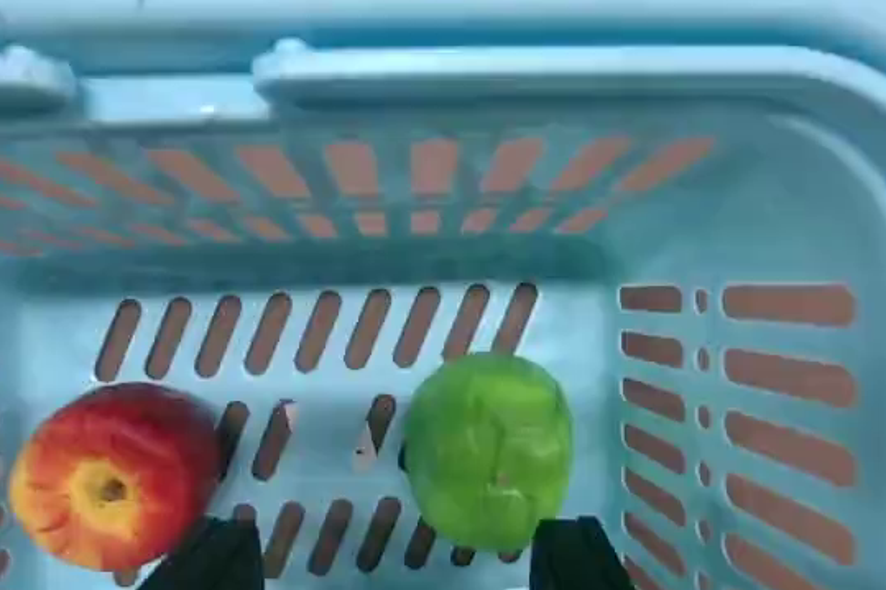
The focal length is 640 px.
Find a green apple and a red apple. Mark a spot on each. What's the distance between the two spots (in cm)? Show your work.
Green apple: pixel (485, 446), depth: about 21.8 cm
Red apple: pixel (110, 474), depth: about 22.0 cm
Offset across the image: about 13.1 cm
Depth offset = 22.0 - 21.8 = 0.2 cm
Total distance = sqrt(offset across the image^2 + depth offset^2) = sqrt(13.1^2 + 0.2^2) = 13.1 cm
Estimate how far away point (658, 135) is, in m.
0.137
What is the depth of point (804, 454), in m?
0.164
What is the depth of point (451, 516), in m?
0.226
